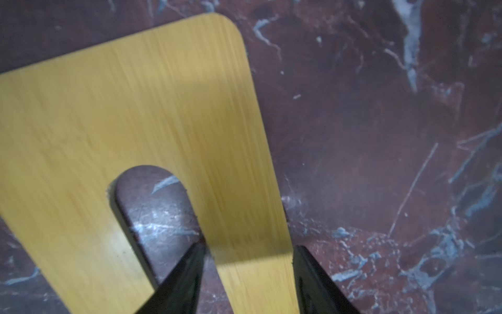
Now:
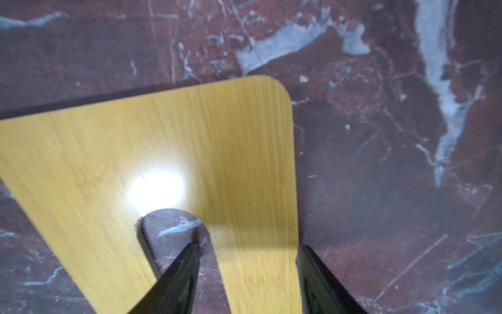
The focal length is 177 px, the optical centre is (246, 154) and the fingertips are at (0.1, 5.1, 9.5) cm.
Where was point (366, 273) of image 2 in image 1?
[372, 203]
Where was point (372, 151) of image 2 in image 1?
[347, 62]
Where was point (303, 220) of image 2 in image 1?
[297, 149]
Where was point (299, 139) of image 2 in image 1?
[277, 58]
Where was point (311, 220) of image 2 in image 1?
[305, 146]
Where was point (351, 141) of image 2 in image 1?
[325, 54]
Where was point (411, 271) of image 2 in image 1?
[415, 192]
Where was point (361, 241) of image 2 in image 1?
[358, 164]
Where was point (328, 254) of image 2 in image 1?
[329, 186]
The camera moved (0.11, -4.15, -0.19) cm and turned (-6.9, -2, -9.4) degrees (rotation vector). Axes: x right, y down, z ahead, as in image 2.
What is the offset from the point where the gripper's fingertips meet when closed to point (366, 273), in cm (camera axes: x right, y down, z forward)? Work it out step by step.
Match in image 1: (372, 203)
Lens distortion: small
Corrected for the turn = (372, 203) rotated by (6.9, 2, 9.4) degrees = (369, 202)
Shift in y = 202 − 273 = -71 px
Pixels from centre = 202 − 154 = 48 px
Depth = (focal length × move down − pixels from centre × move ahead) / shift = (177 × (-4.15) − 48 × (-0.19)) / (-71) = (-734.55 − (-9.12)) / (-71) = -725.43 / (-71) = 10.2 cm
Right of the camera ≈ 7.0 cm
Down from the camera ≈ 6.4 cm
From the fingertips = (right, down, depth) − fingertips = (7.0, 6.4, 10.2) − (0.1, 5.1, 9.5) = (6.9, 1.3, 0.7) cm
If I closed now, would that point be between the fingertips? no
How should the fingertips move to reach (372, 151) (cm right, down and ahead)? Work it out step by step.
Match in image 1: (347, 62)
Lens distortion: small
Corrected for the turn = (347, 62) rotated by (6.9, 2, 9.4) degrees = (380, 51)
Shift in y = 51 − 151 = -100 px
Pixels from centre = 51 − 154 = -103 px
Depth = (focal length × move down − pixels from centre × move ahead) / shift = (177 × (-4.15) − (-103) × (-0.19)) / (-100) = (-734.55 − 19.57) / (-100) = -754.12 / (-100) = 7.5 cm
Right of the camera = (x − centre x) × depth / focal length = (372 − 246) × 7.5 / 177 = 5.3 cm
Down from the camera = (y − centre y) × depth / focal length = (151 − 154) × 7.5 / 177 = -0.1 cm
From the fingertips = (right, down, depth) − fingertips = (5.3, -0.1, 7.5) − (0.1, 5.1, 9.5) = (5.2, -5.2, -2.0) cm
If I closed now, would that point be between the fingertips? no
